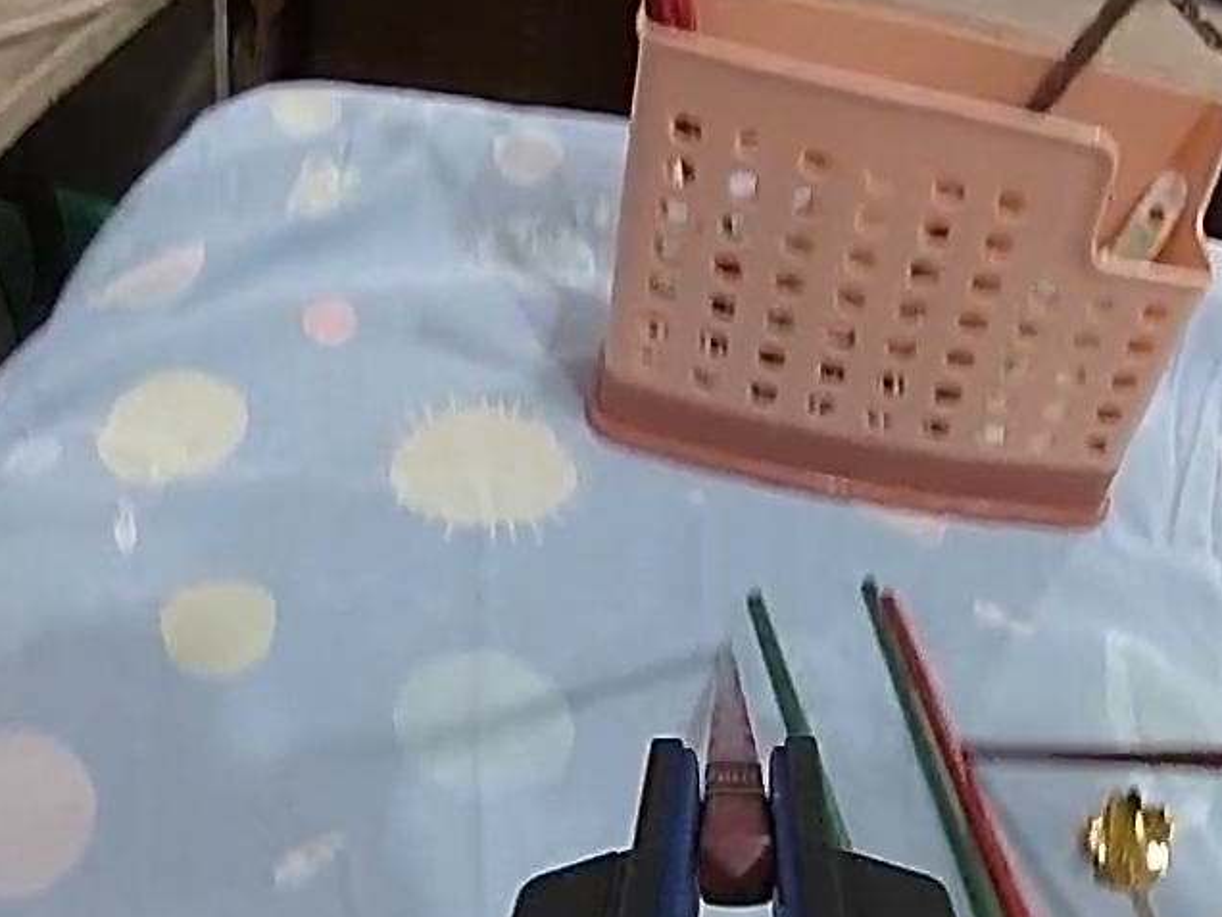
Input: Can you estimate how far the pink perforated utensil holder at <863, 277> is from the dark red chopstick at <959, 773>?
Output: around 14.7 centimetres
